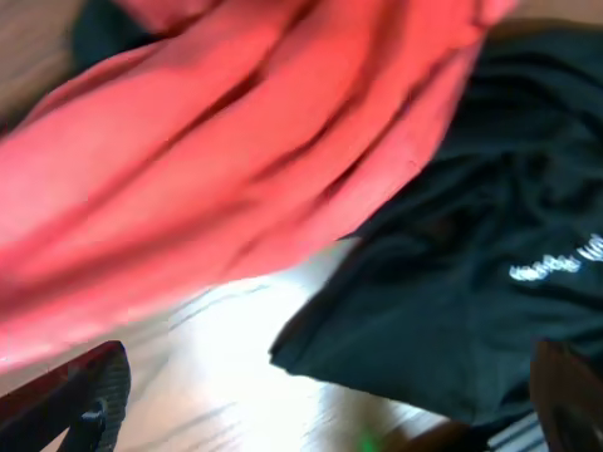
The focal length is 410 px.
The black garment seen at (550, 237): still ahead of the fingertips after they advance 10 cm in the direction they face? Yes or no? Yes
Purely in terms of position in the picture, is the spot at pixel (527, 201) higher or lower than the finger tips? In the picture, the spot at pixel (527, 201) appears higher than the finger tips.
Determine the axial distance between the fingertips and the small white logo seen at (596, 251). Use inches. 7.5 in along the approach axis.
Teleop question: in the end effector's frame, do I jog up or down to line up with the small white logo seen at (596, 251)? You'd move down.
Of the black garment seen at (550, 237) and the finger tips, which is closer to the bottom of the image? The finger tips are nearer the bottom of the image than the black garment seen at (550, 237).
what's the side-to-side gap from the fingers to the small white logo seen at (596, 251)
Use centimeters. Just about 19.7 cm to the right.
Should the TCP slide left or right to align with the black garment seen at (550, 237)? Pretty sure it's right.
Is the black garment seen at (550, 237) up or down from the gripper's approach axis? It's down in the gripper's frame.
